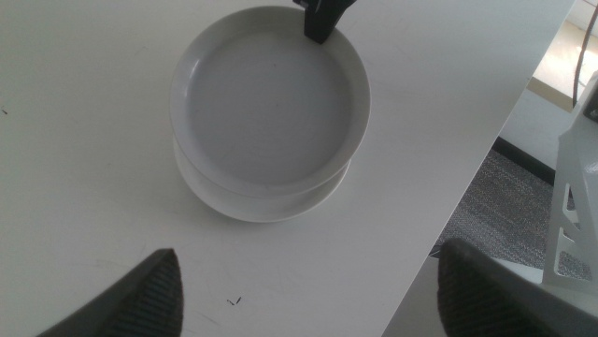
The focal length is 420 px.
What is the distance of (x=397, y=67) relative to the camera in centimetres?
47.7

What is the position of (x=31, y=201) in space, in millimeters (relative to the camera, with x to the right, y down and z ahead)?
(-260, 32, 413)

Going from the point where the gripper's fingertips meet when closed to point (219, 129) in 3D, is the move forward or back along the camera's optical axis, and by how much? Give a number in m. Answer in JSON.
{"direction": "forward", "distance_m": 0.255}

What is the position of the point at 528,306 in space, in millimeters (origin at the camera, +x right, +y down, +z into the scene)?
(43, 26, 80)

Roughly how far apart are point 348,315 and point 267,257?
3.47 inches

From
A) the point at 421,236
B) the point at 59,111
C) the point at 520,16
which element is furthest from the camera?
the point at 520,16

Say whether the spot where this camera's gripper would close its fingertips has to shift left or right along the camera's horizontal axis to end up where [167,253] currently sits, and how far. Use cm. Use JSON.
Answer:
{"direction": "left", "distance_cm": 3.8}

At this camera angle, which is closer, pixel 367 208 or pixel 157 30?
pixel 367 208

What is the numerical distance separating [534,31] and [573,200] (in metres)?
0.201

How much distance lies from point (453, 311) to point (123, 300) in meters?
0.079

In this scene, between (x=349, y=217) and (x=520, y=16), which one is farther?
(x=520, y=16)

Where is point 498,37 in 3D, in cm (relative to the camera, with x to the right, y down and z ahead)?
(23.2, -15.2, 49.4)

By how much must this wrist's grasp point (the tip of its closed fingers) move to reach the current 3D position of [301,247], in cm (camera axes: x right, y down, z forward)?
(-0.1, 4.2, 27.5)

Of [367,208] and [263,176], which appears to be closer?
[263,176]

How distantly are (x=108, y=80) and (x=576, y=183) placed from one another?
51.6 centimetres

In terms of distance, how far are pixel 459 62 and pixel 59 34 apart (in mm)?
463

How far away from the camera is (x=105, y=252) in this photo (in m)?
0.401

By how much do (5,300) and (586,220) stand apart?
553 mm

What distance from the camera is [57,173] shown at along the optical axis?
1.406ft

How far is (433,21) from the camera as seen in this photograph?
505mm

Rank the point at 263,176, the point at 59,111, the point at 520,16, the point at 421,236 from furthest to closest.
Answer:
the point at 520,16 > the point at 59,111 > the point at 421,236 > the point at 263,176

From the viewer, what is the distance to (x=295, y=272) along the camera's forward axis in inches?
15.15

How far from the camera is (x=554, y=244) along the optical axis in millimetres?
454

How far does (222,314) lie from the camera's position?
1.212 ft

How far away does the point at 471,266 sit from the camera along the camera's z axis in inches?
3.88

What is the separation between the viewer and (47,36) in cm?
49.6

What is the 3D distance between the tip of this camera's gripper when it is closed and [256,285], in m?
0.274
